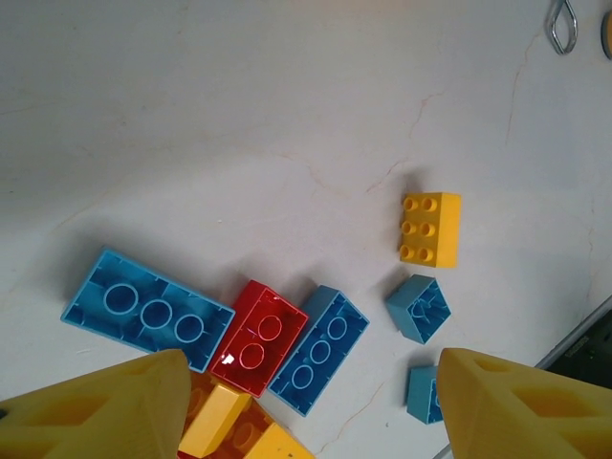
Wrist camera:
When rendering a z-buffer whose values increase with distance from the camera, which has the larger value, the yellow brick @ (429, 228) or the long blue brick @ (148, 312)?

the yellow brick

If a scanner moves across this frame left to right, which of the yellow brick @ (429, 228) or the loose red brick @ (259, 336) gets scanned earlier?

the loose red brick

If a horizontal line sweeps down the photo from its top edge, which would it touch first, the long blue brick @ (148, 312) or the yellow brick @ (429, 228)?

the yellow brick

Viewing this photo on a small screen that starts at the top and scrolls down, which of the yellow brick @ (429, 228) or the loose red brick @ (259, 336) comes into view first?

the yellow brick

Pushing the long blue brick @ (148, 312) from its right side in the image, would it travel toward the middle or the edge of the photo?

the edge

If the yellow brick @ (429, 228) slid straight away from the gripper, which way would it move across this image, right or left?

right

